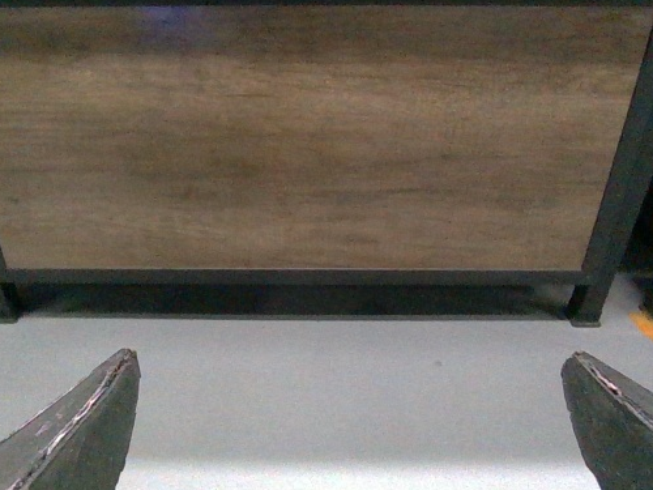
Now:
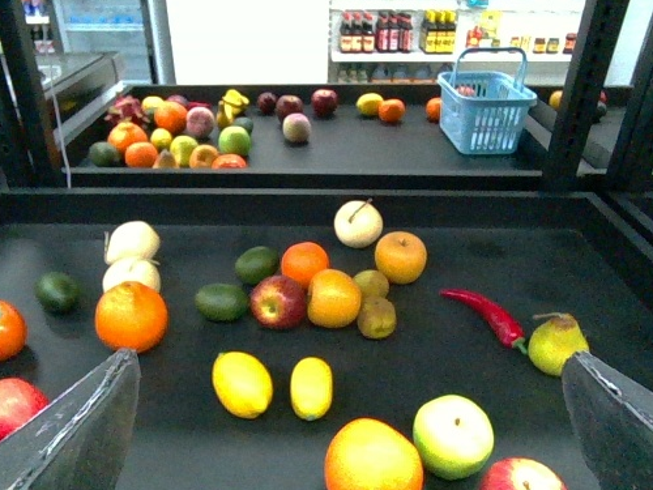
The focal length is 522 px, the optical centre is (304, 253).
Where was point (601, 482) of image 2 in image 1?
on the gripper
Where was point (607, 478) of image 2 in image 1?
on the gripper
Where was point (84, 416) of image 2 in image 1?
on the gripper
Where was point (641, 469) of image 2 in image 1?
on the gripper
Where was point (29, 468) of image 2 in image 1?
on the gripper
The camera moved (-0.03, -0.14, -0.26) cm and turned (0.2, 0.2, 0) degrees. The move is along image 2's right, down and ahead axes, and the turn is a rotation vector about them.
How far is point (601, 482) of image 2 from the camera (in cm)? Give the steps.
Same point in image 1: it moves with the camera, so can't triangulate
Depth by eye ≈ 8.8 cm
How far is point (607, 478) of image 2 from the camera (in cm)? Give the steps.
Same point in image 1: it moves with the camera, so can't triangulate
Depth by eye ≈ 8.9 cm
